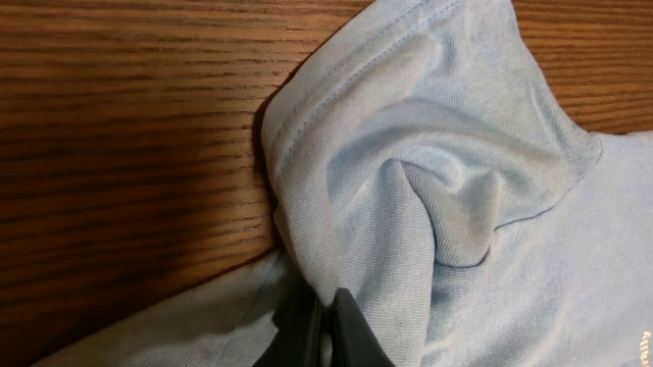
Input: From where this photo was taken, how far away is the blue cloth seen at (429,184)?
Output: about 5.0 in
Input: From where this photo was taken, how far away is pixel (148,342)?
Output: about 3.9 in
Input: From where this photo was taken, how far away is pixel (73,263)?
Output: about 3.6 in
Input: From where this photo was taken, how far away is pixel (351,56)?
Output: about 4.3 in
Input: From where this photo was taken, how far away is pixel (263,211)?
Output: about 4.3 in
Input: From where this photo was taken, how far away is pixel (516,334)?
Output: about 5.9 in
